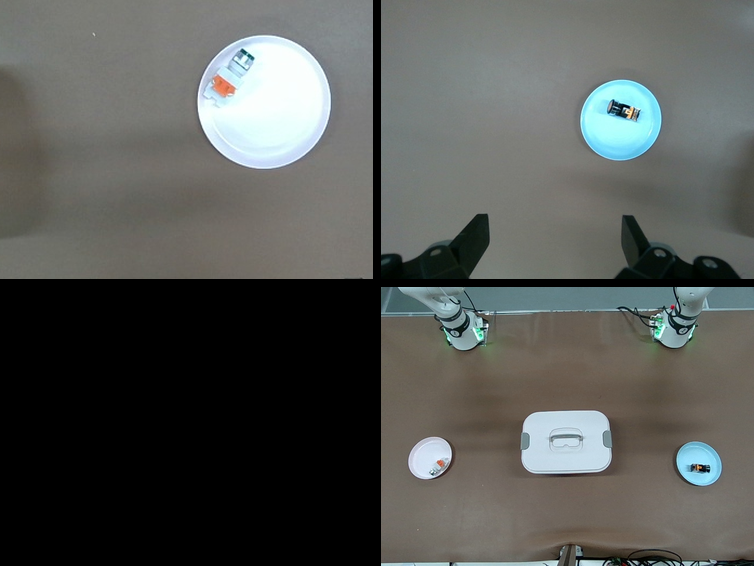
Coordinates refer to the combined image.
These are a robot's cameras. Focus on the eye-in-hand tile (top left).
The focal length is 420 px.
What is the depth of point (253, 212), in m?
0.621
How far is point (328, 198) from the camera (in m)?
0.615
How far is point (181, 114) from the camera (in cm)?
60.4
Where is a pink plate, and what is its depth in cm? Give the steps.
Position in the image: (273, 118)
Edge pixels: (197, 102), (330, 102)
Apparent size = 330 − 197 = 133 px
Physical size ≈ 18.6 cm
Depth = focal length × physical size ÷ apparent size = 420 × 18.6 ÷ 133 = 58.7 cm
